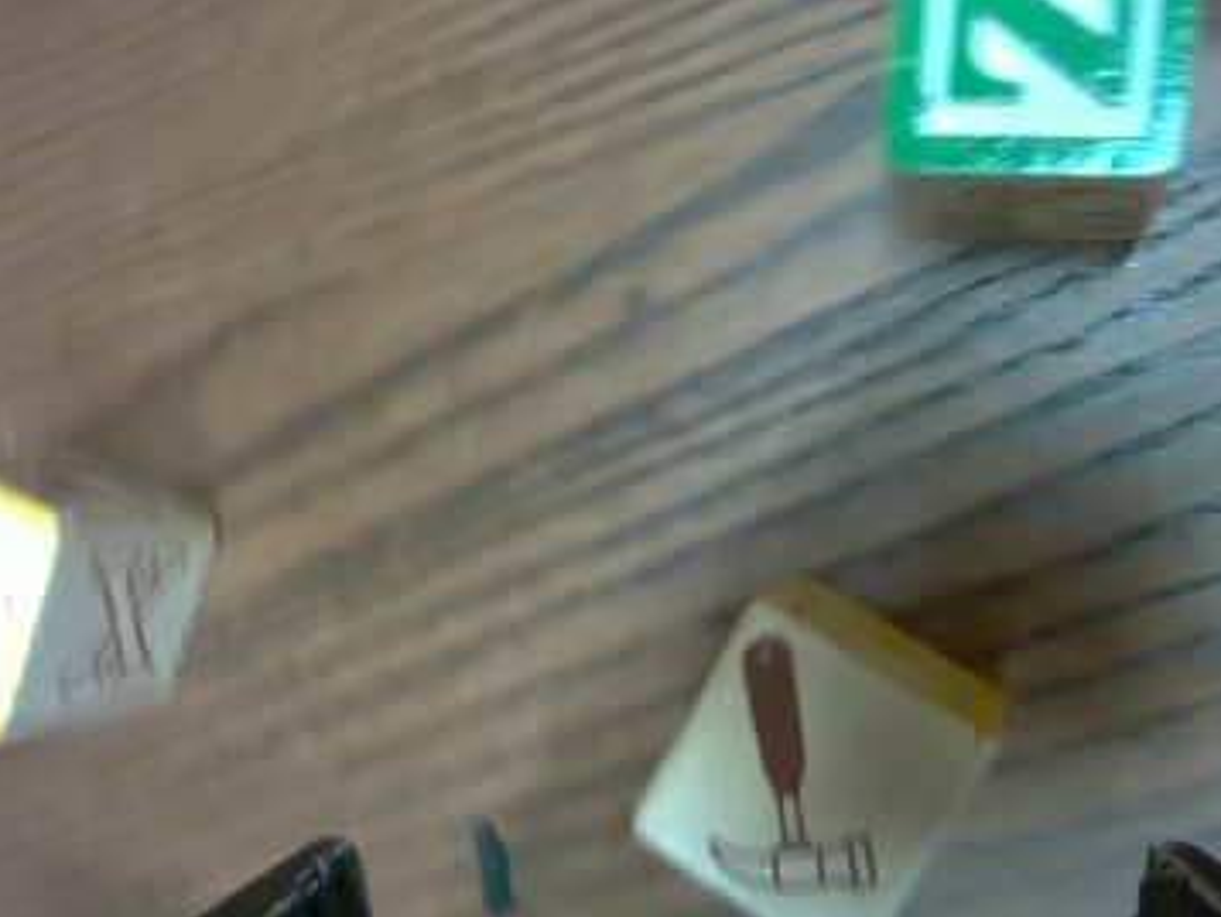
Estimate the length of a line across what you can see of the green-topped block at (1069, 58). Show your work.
True size ≈ 2.9 cm
Edge pixels: (895, 49), (1192, 65)
Size in pixels = sqrt((1192 - 895)^2 + (65 - 49)^2) = 297 px
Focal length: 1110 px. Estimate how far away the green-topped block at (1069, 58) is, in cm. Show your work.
Depth = focal length * true size / size in pixels = 1110 * 2.9 / 297 = 10.8 cm
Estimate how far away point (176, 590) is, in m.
0.165
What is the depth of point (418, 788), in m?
0.162
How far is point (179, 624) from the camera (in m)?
0.169
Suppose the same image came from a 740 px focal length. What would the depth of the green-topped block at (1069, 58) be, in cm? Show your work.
Depth = focal length * true size / size in pixels = 740 * 2.9 / 297 = 7.2 cm
